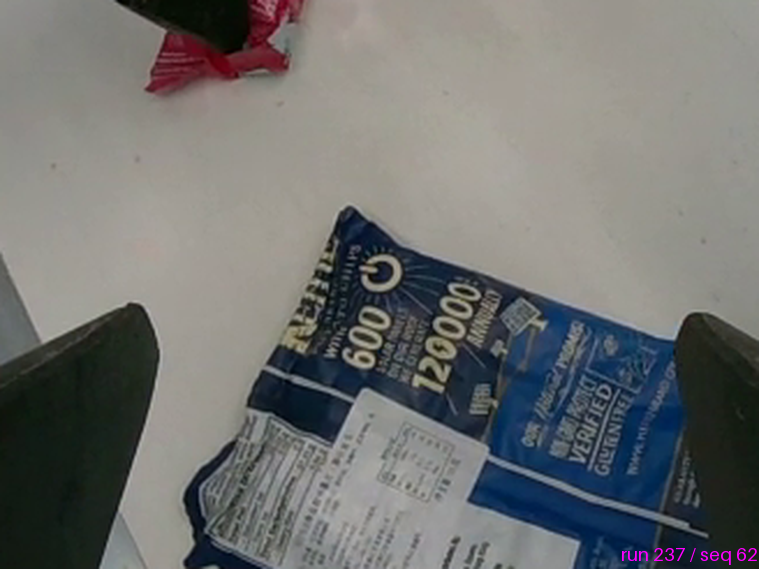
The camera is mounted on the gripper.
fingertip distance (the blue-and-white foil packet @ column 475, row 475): 6.9 inches
